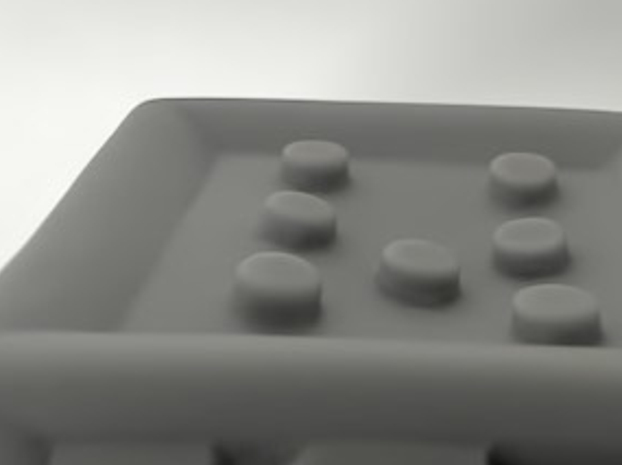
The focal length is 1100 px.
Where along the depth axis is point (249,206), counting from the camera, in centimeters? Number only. 9.3
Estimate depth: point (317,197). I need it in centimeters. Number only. 9.5
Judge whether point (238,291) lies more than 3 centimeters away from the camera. Yes.
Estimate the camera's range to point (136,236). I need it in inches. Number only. 3.4
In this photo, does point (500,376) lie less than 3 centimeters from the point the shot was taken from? No.
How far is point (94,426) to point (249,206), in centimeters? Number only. 2.6
